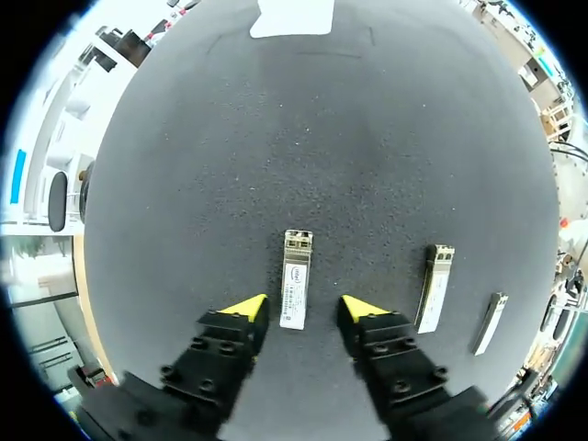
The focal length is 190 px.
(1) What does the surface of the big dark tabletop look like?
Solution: It is dark grey with a speckled, slightly scuffed texture.
(2) Does the width of the modules at column 294, row 292 exceed 0.03 meters?
Solution: No.
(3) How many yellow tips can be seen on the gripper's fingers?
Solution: Two yellow tips
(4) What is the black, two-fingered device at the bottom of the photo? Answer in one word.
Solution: Gripper
